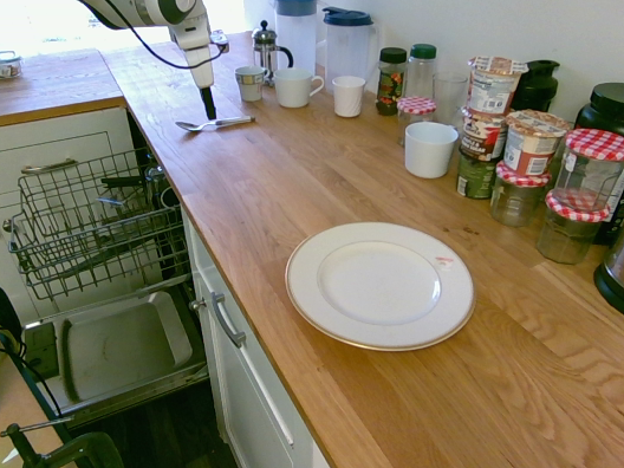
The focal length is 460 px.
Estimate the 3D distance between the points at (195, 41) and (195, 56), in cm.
2.7
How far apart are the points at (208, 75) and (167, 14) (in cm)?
14.3
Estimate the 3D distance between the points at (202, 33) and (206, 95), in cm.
13.3
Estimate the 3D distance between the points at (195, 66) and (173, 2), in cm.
13.2
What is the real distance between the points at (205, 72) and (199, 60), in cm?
2.5
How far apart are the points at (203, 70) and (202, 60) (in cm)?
1.8
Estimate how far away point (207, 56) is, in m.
0.903
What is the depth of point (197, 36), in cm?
89.1
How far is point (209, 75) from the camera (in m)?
0.919
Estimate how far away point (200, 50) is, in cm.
90.1
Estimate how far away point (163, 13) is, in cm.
80.3
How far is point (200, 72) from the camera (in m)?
0.911
